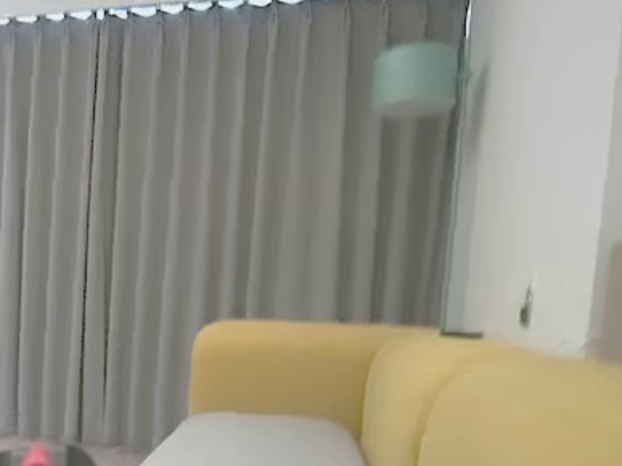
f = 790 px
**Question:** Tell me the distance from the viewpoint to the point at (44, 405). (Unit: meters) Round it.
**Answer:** 3.6 m

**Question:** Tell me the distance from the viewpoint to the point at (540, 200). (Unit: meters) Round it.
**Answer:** 2.3 m

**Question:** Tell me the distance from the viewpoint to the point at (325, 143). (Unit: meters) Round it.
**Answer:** 3.7 m

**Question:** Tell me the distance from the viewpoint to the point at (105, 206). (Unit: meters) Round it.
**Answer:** 3.7 m

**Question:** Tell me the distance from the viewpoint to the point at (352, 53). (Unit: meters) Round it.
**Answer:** 3.7 m

